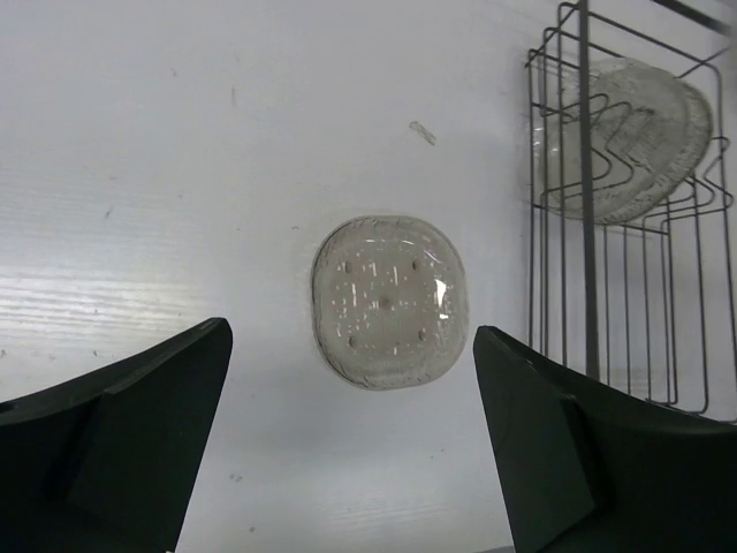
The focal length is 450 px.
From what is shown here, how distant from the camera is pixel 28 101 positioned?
0.998ft

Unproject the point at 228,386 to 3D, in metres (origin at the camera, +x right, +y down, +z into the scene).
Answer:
(-0.103, 0.078, 0.333)

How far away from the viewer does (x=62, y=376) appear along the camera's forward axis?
0.294 meters

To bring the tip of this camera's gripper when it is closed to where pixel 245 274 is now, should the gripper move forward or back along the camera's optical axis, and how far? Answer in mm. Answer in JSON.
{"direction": "forward", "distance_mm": 198}

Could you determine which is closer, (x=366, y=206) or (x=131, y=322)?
(x=131, y=322)

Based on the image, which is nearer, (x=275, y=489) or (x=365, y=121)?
(x=275, y=489)

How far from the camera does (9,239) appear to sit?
0.955 ft

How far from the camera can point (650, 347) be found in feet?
1.665

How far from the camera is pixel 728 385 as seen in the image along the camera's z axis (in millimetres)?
556

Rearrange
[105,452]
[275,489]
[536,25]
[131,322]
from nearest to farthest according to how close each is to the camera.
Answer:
[105,452], [131,322], [275,489], [536,25]

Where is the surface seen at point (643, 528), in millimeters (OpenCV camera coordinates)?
(38, 35, 63)

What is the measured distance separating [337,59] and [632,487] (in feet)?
1.352

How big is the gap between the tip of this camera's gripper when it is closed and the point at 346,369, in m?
0.227

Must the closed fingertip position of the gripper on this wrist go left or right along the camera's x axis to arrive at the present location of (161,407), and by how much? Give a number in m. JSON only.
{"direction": "left", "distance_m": 0.041}

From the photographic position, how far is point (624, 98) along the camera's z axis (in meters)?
0.413

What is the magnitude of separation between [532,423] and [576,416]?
0.020 meters

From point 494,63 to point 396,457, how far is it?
1.320 ft

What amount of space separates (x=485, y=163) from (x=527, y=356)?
376mm

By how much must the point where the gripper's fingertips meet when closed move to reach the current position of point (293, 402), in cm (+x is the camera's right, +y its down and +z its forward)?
(-5.2, 7.8, 20.1)

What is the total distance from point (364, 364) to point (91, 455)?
0.304 meters

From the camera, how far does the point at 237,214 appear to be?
35.0cm

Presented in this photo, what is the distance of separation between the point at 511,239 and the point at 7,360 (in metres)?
0.419

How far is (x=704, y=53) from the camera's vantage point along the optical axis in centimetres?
62.5

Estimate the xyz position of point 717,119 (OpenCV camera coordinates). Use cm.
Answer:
(48.3, -22.3, 61.8)

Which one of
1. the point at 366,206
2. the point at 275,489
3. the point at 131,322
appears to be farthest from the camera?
the point at 366,206

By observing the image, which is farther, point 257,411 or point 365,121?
point 365,121

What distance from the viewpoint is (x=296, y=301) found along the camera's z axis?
0.360 metres
